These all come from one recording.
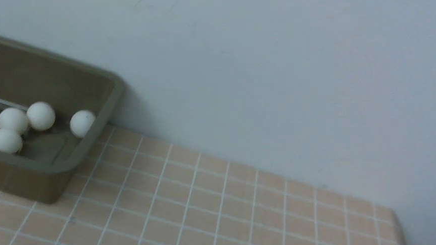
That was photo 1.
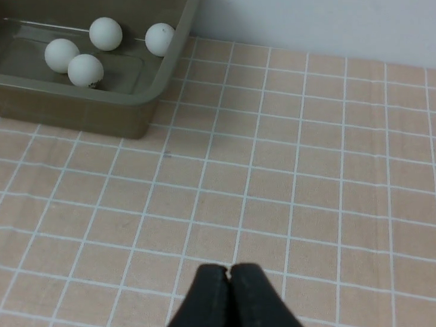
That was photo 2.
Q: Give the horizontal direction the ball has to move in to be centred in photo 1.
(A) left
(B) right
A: B
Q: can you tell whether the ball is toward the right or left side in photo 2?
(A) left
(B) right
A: A
